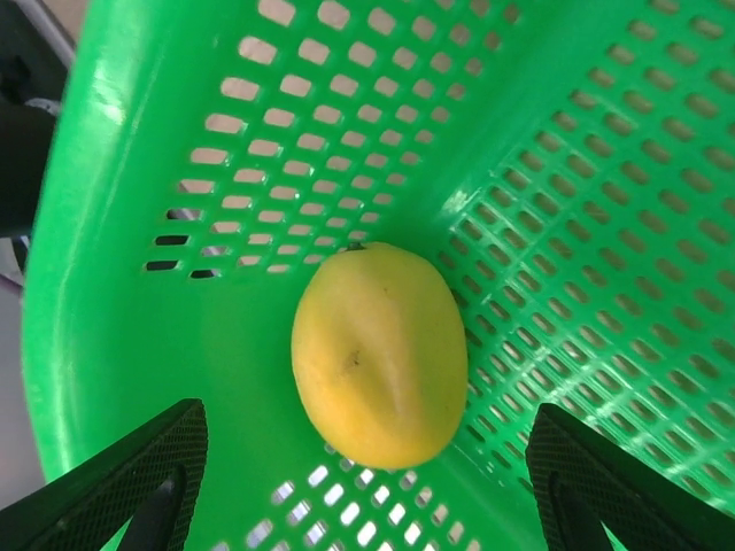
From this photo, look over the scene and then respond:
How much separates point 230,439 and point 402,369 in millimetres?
54

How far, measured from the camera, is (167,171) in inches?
3.35

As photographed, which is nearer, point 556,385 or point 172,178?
point 172,178

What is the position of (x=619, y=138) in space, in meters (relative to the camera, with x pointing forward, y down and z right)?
(0.117, -0.035, 0.067)

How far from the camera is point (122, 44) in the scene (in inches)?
2.70

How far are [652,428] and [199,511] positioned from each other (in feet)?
0.413

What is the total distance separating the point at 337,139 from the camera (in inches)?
4.16

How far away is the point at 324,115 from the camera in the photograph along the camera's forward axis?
9.9 centimetres

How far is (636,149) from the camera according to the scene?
0.116m

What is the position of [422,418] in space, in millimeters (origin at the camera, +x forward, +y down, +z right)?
(117, 38, 15)

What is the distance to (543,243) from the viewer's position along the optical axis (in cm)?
13.1

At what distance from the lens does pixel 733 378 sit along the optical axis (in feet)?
0.377

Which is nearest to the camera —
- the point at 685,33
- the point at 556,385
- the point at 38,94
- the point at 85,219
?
the point at 85,219

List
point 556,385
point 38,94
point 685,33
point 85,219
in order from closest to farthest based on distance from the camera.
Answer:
point 85,219, point 685,33, point 556,385, point 38,94

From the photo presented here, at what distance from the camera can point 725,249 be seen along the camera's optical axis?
111 mm

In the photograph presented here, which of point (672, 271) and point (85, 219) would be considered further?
point (672, 271)

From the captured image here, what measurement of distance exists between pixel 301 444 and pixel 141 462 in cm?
7.1

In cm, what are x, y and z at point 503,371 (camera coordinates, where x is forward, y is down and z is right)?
(14.5, 3.2, 4.4)

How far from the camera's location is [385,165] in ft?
0.401

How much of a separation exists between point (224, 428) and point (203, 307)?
0.036m

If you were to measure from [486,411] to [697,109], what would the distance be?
0.339ft

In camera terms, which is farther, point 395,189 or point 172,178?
point 395,189

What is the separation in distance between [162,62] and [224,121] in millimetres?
18
